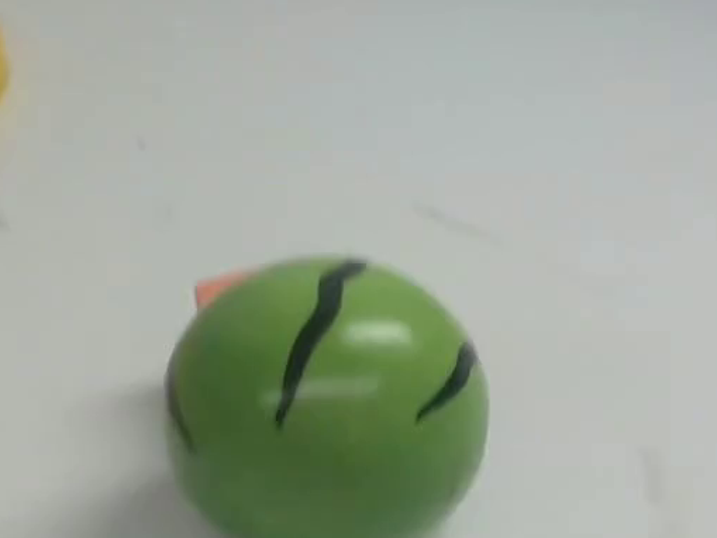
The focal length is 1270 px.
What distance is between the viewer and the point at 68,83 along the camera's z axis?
0.56 m

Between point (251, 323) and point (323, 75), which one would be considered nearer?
point (251, 323)

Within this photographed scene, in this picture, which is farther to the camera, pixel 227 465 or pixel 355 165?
pixel 355 165

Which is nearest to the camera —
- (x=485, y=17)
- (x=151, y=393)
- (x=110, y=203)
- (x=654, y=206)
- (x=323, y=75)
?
(x=151, y=393)

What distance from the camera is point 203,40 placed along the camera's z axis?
589 millimetres

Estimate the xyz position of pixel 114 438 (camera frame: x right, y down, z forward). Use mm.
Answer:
(-67, 47, 353)

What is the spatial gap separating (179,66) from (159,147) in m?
0.07

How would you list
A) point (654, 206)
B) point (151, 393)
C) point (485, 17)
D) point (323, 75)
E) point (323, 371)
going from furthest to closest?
1. point (485, 17)
2. point (323, 75)
3. point (654, 206)
4. point (151, 393)
5. point (323, 371)

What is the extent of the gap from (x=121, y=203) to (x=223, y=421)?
0.21 meters

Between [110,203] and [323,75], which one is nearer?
[110,203]

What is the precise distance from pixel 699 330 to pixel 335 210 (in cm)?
13.8

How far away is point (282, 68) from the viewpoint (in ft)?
1.83

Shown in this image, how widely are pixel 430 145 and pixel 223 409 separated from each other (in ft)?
0.78

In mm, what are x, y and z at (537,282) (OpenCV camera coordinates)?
(57, 4, 404)

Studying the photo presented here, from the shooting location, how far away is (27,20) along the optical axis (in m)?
0.62

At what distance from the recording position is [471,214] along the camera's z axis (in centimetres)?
44.3

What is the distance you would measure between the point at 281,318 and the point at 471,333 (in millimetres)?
122

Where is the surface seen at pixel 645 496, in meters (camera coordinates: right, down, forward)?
(0.072, 0.057, 0.318)

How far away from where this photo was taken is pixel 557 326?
383 mm

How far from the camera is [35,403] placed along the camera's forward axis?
369 millimetres

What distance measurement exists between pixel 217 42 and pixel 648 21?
7.64 inches

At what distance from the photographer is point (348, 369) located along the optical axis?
0.874 ft

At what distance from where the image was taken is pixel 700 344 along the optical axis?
370mm
